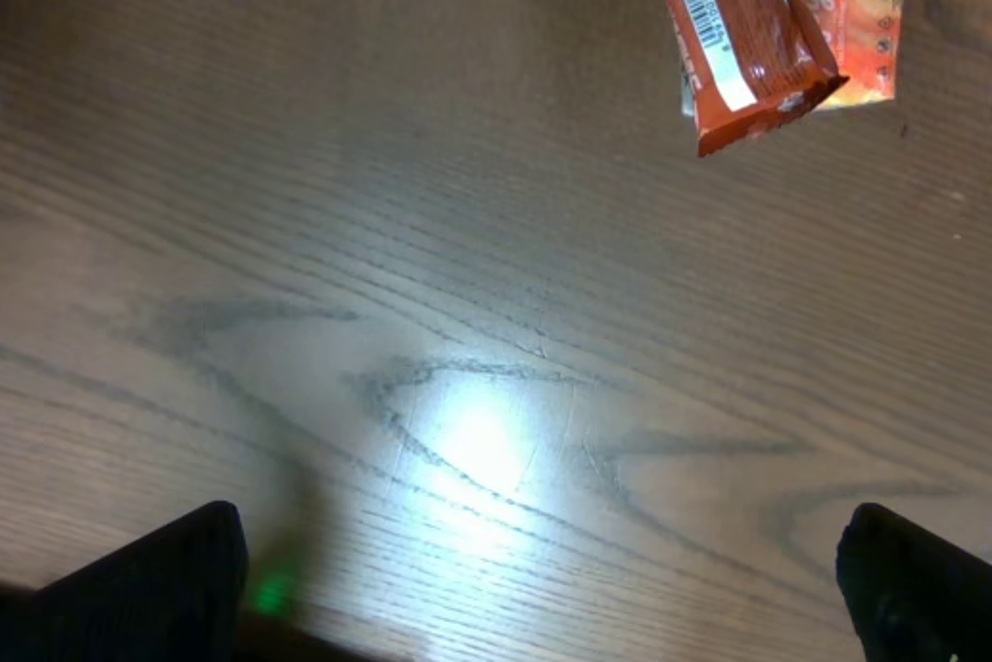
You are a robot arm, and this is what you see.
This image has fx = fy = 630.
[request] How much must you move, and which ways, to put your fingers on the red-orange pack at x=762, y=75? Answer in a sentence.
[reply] Go 0.073 m to the right, 0.054 m up and 0.144 m forward.
